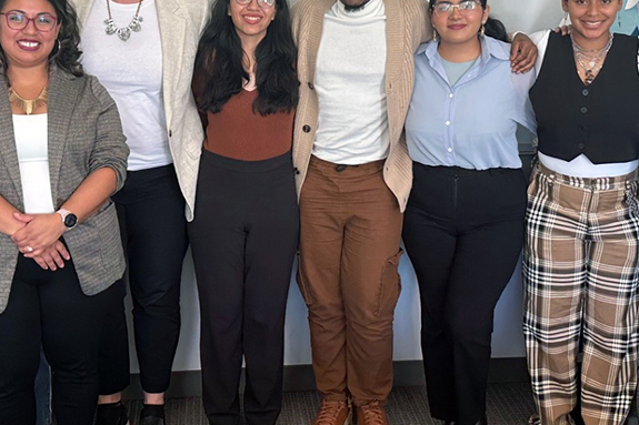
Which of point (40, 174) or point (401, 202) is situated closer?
point (40, 174)

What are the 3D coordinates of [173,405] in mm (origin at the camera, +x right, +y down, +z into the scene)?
(-589, 779, 3109)

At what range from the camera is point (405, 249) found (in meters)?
2.91

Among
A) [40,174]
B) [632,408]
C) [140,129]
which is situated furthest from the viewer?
[632,408]

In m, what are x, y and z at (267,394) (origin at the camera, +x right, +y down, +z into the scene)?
(-0.18, 0.64, 2.71)

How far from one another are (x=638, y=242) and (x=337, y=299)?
3.29ft

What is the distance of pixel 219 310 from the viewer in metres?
2.58

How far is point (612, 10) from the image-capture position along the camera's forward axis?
2.40m

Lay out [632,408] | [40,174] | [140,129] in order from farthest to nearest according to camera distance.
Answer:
[632,408] > [140,129] > [40,174]

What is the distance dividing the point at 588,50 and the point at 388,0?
656 mm

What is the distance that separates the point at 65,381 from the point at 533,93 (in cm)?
171

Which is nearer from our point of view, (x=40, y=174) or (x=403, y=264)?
(x=40, y=174)

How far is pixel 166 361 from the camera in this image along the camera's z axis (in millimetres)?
2773

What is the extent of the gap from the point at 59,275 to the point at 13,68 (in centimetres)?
60

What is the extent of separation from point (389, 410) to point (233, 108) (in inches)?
55.4

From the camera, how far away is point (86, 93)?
2178 mm

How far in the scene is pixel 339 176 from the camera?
2594 mm

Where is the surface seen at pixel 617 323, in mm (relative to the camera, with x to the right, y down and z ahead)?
(962, 359, 2576)

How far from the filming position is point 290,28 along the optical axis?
258 cm

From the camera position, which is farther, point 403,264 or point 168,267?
point 403,264

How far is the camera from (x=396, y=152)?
2.60 meters

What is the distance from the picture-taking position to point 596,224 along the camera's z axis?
2513 millimetres

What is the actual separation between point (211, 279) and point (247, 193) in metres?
0.32
